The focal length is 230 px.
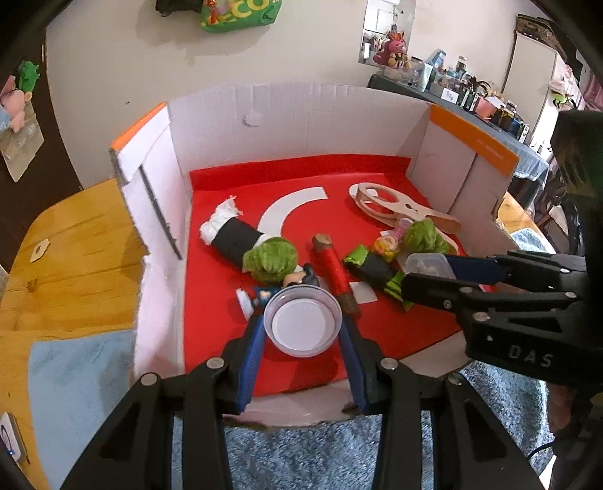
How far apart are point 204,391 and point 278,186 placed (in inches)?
8.14

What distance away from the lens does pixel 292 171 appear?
229mm

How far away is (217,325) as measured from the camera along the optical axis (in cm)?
13.8

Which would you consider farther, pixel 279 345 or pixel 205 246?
pixel 205 246

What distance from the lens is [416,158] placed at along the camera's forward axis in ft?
0.800

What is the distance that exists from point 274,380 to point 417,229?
5.53 inches

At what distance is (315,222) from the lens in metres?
0.202

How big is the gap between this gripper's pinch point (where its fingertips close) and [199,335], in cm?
6.6

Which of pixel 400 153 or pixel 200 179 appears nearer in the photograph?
pixel 200 179

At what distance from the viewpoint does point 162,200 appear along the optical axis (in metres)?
0.136

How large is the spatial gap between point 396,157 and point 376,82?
1071 mm

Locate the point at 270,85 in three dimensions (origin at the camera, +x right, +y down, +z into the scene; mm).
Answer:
(-27, -154, 159)

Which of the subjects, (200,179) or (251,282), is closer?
(251,282)

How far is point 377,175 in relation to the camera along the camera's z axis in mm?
253

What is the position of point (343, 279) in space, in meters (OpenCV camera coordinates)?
(0.028, 0.012, 0.151)

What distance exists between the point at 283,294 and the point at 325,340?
33 mm

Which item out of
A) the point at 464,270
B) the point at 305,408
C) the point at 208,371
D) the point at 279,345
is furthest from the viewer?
the point at 464,270

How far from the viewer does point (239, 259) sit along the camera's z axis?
0.509 feet

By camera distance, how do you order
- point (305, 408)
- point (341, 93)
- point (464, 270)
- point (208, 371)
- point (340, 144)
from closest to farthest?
point (208, 371), point (305, 408), point (464, 270), point (341, 93), point (340, 144)

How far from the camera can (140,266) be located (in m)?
0.171

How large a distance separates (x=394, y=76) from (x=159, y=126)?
125.9cm

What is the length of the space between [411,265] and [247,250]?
4.59 inches

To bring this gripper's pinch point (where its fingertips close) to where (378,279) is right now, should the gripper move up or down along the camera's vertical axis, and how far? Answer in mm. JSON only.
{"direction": "up", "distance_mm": 22}

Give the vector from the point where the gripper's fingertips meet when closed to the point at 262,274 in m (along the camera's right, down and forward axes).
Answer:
(-0.024, -0.026, 0.010)

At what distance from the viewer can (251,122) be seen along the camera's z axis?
0.180 metres

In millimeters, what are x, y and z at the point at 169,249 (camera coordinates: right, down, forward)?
(-97, -9, 151)

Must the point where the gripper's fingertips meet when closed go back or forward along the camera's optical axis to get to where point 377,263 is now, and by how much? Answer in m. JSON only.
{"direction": "forward", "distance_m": 0.032}
